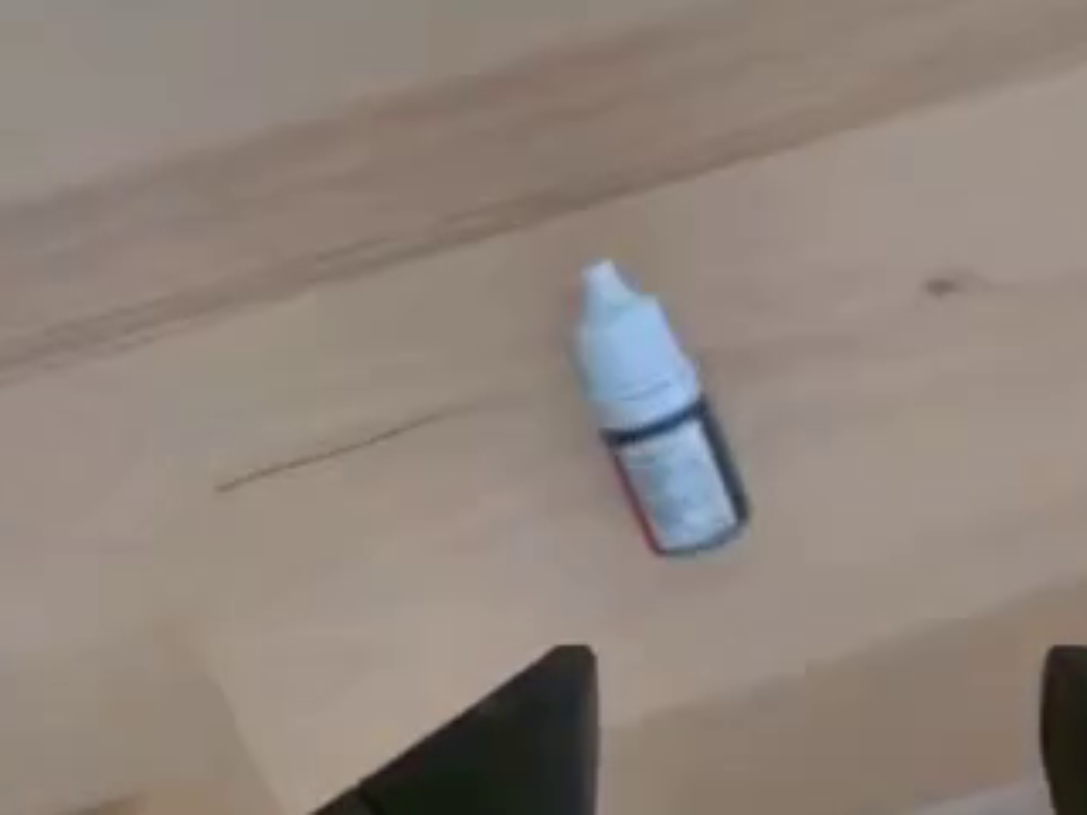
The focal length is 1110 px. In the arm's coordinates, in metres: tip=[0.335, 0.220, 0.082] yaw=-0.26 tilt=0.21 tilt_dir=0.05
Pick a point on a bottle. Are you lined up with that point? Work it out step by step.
Bottle: at (664, 436)
Going straight down, the gripper lands at: (670, 509)
Error right in the image ~ -0.001 m
Error up in the image ~ 0.011 m
Image right, in the arm's axes = (cos(yaw), sin(yaw)) = (cos(-0.26), sin(-0.26)) = (0.966, -0.257)
Image up, in the arm's axes = (-sin(yaw), cos(yaw)) = (0.257, 0.966)
Move = error right * image right + error up * image up = -0.001 * (0.966, -0.257) + 0.011 * (0.257, 0.966) = (0.002, 0.011) m
Goal = tip + move = (0.335, 0.220) + (0.002, 0.011) = (0.337, 0.231) m
Distance to move = sqrt(0.002**2 + 0.011**2) = 0.011 m
Lined up (within 0.02 m)? 0.011 < 0.02, so yes
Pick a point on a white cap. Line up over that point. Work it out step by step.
White cap: at (640, 371)
Going straight down, the gripper lands at: (670, 509)
Error right in the image ~ -0.005 m
Error up in the image ~ 0.022 m
Image right, in the arm's axes = (cos(yaw), sin(yaw)) = (cos(-0.26), sin(-0.26)) = (0.966, -0.257)
Image up, in the arm's axes = (-sin(yaw), cos(yaw)) = (0.257, 0.966)
Move = error right * image right + error up * image up = -0.005 * (0.966, -0.257) + 0.022 * (0.257, 0.966) = (0.001, 0.023) m
Goal = tip + move = (0.335, 0.220) + (0.001, 0.023) = (0.336, 0.243) m
Distance to move = sqrt(0.001**2 + 0.023**2) = 0.023 m
Lined up to begin with (within 0.02 m)? 0.023 >= 0.02, so no
